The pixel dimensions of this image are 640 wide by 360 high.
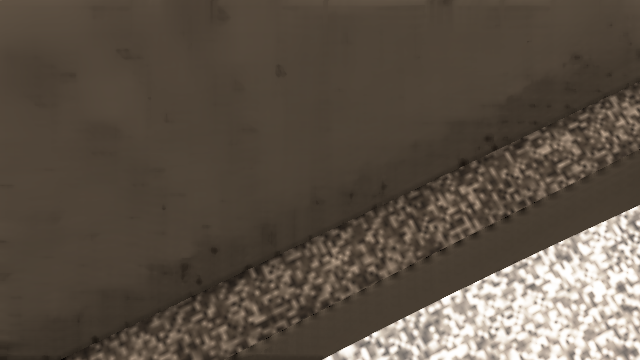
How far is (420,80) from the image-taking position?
25.2cm

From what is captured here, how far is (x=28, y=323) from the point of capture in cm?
33.7

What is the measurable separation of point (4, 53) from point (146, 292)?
35.4 cm

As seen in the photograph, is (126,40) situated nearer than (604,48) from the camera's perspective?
Yes

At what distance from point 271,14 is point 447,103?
0.201 metres

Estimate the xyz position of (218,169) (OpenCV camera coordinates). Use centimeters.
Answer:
(-4.8, -0.5, 23.5)

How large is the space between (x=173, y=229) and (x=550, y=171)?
0.516 metres

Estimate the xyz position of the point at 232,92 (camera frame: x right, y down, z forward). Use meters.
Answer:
(-0.030, -0.030, 0.172)

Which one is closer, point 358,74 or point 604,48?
point 358,74

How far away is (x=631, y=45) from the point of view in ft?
1.387

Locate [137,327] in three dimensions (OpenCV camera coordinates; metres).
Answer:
(-0.208, 0.168, 0.568)

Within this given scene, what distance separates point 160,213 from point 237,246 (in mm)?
180

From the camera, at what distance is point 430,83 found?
0.867 feet

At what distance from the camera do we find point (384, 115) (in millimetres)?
279

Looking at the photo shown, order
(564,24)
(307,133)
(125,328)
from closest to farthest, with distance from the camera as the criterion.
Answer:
1. (307,133)
2. (564,24)
3. (125,328)

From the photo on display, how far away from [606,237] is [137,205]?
0.589 metres

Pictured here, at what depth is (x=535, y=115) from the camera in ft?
1.737

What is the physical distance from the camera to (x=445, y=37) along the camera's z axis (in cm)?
21.6

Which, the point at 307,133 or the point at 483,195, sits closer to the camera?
the point at 307,133

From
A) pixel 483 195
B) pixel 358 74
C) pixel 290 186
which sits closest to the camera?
pixel 358 74

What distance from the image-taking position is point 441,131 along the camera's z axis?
386mm

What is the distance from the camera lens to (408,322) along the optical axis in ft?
1.906

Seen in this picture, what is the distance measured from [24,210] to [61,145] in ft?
0.149
